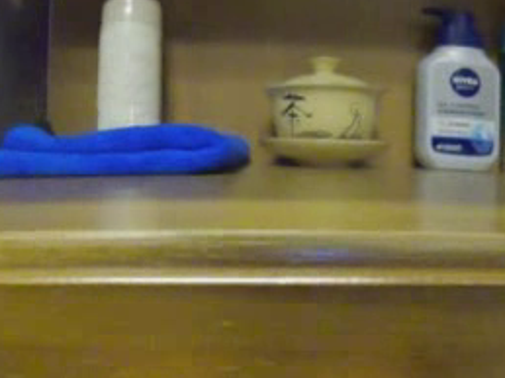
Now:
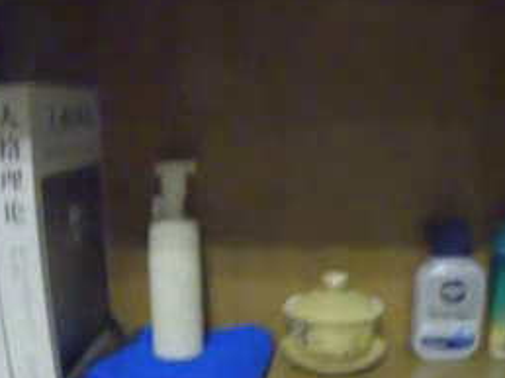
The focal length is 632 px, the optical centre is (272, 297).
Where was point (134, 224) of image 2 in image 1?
[85, 8]
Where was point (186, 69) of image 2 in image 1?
out of view
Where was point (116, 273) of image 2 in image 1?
[58, 72]
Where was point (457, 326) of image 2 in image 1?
[473, 125]
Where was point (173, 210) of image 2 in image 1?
out of view
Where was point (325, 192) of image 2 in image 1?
out of view
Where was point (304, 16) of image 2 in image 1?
out of view
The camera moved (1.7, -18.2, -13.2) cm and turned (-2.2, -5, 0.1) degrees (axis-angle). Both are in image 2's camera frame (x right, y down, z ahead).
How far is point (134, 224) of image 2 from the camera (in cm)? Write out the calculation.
Match in image 1: (85, 8)
Lens distortion: too large to triangulate
Depth by eye ≈ 56.2 cm
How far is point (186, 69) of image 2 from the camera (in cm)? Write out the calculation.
Match in image 1: out of view, so can't triangulate
Depth by eye ≈ 51.5 cm
